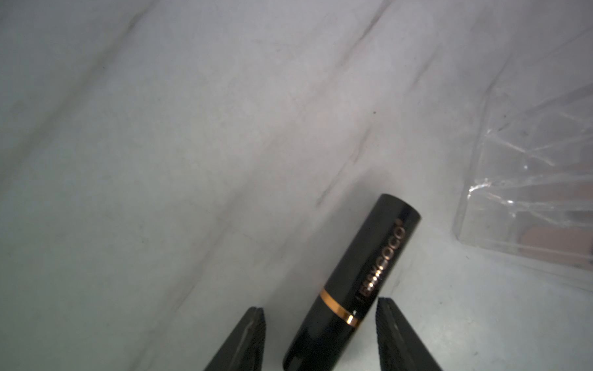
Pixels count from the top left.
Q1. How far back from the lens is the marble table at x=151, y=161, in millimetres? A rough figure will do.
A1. 101 mm

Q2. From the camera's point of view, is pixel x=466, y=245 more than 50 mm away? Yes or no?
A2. Yes

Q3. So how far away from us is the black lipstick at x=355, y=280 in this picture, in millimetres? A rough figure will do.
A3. 87 mm

